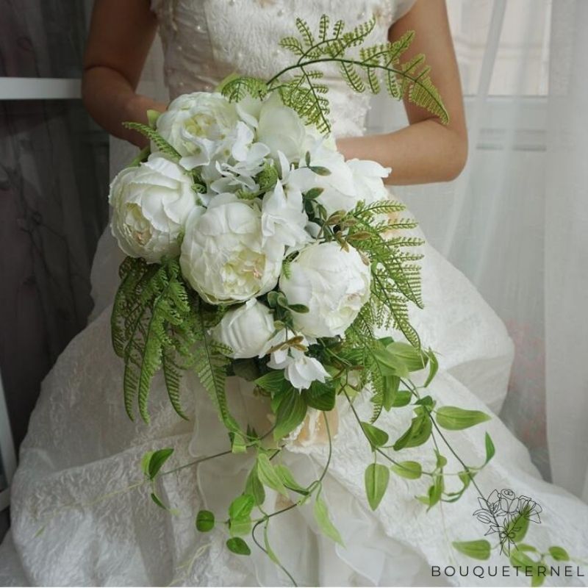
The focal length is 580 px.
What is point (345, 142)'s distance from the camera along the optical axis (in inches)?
32.1

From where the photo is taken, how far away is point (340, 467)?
2.15 ft

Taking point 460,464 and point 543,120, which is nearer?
point 460,464

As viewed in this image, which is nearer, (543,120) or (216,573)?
(216,573)

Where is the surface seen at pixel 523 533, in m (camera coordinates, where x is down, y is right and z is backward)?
(0.27, 0.26, -0.65)

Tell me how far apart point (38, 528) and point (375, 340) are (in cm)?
53

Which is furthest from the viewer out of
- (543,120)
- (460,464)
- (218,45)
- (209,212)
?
(543,120)

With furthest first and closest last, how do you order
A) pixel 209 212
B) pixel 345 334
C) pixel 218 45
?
pixel 218 45 > pixel 345 334 > pixel 209 212

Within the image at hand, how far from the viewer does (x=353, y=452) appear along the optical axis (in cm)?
68

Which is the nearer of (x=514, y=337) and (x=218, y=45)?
(x=218, y=45)

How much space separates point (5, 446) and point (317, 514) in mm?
674

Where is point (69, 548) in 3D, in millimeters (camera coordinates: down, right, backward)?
(322, -284, -734)

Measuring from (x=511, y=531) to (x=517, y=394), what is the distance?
449mm

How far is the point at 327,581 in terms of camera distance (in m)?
0.63

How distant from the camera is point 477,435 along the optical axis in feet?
2.48

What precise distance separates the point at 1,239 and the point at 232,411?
66 cm

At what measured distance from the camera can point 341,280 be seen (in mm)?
491

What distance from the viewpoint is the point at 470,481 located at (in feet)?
2.40

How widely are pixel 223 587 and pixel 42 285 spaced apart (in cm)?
77

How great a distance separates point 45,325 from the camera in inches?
46.6

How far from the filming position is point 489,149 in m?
1.07

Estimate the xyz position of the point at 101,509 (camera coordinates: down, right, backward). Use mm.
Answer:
(279, -248, -750)

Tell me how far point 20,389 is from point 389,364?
853mm
